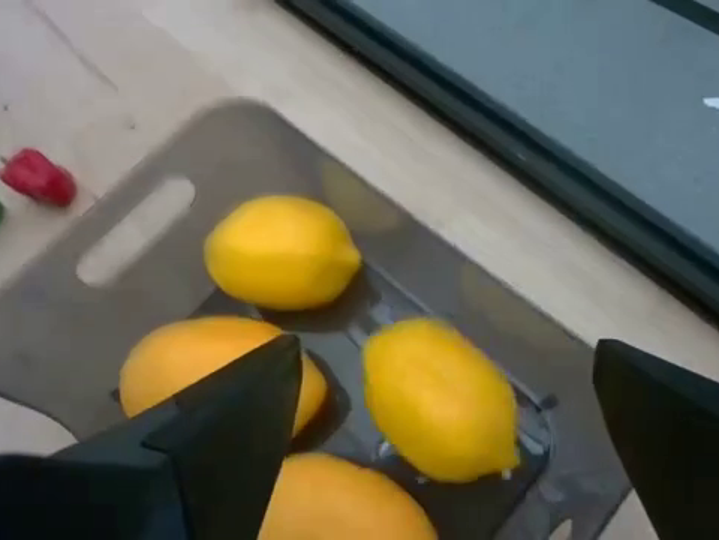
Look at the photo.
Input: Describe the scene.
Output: A grayish tray with a cutout handle sits on a pale wooden surface and holds several yellow and orange-yellow fruits. A small red item lies to the left of it, and a dark-edged gray object is at the upper right. Dark gripper fingers show at the lower left and right.
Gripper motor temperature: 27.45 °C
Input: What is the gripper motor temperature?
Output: 27.45 °C
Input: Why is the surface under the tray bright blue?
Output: It isn't blue; the surface is a pale wood color.
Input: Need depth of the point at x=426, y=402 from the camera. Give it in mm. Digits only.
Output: 169
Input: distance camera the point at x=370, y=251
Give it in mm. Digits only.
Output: 246
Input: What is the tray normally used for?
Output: Holding or carrying things
